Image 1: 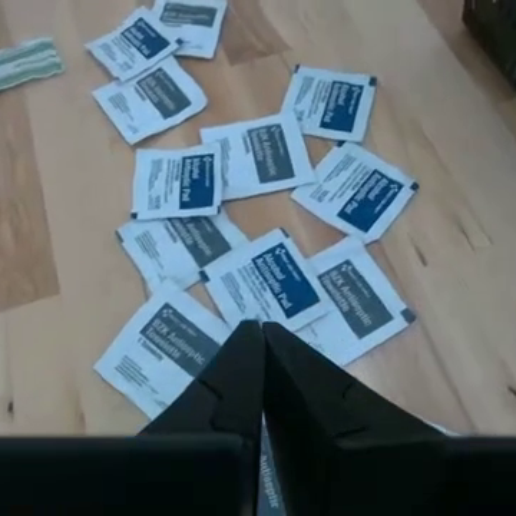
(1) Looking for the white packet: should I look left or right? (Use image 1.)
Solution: right
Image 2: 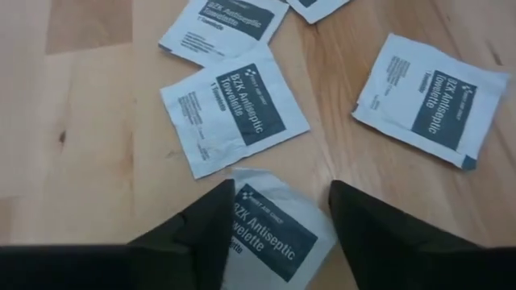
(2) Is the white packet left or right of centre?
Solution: right
